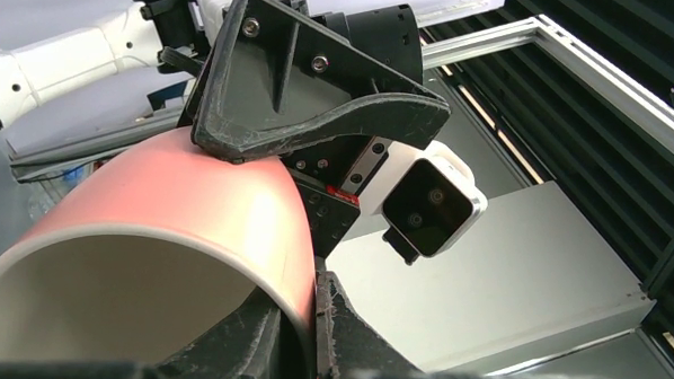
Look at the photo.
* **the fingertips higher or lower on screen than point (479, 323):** Higher.
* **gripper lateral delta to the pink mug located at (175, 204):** Left by 0.027 m.
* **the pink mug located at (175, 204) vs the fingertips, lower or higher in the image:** Higher.
